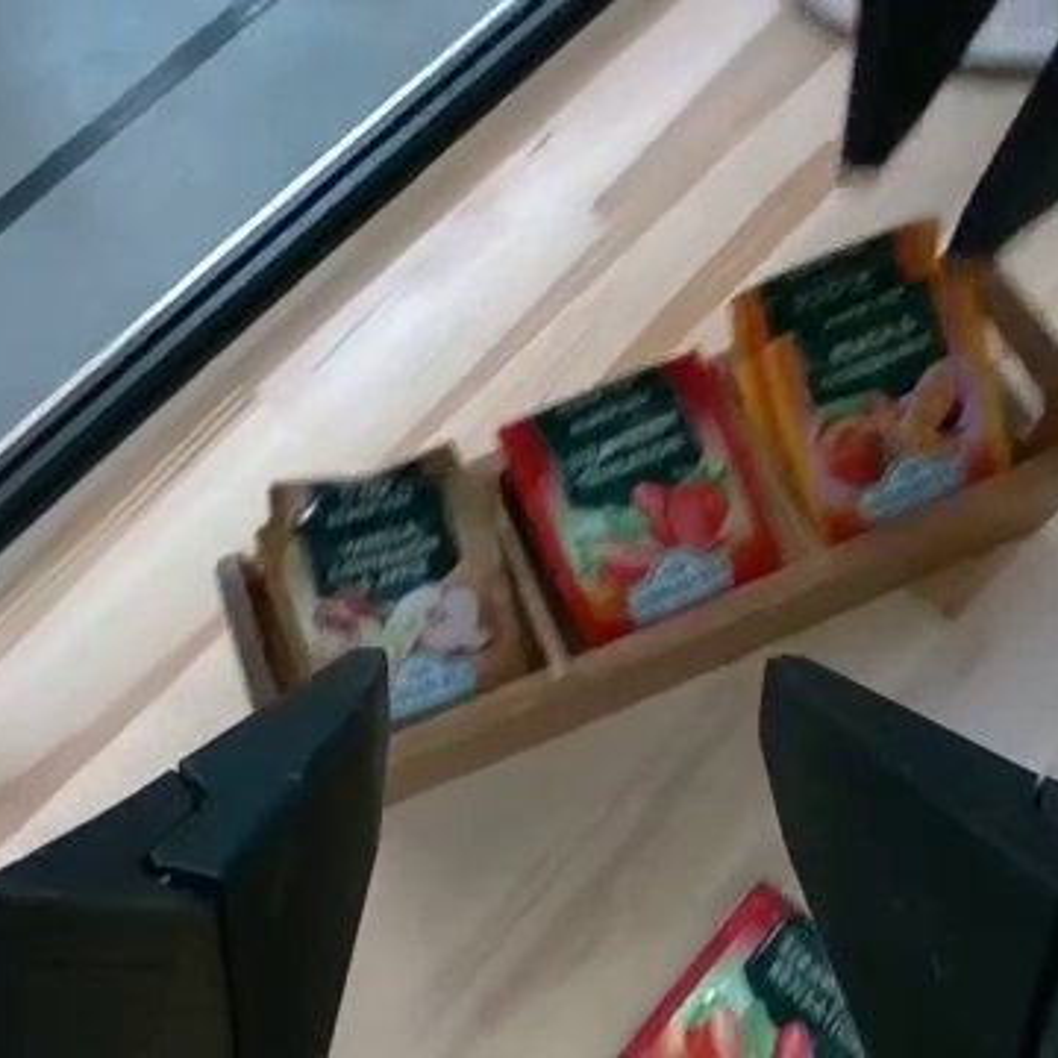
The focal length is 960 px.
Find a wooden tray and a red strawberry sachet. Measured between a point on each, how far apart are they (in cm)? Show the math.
Wooden tray: at (589, 680), depth ≈ 27.1 cm
Red strawberry sachet: at (633, 483), depth ≈ 27.6 cm
Difference across the image ≈ 5.8 cm
Depth difference = 27.6 - 27.1 = 0.5 cm
Straight-line distance = sqrt(difference across the image^2 + depth difference^2) = sqrt(5.8^2 + 0.5^2) = 5.8 cm
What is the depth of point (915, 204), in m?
0.36
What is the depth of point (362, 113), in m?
1.58
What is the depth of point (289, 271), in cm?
38.9
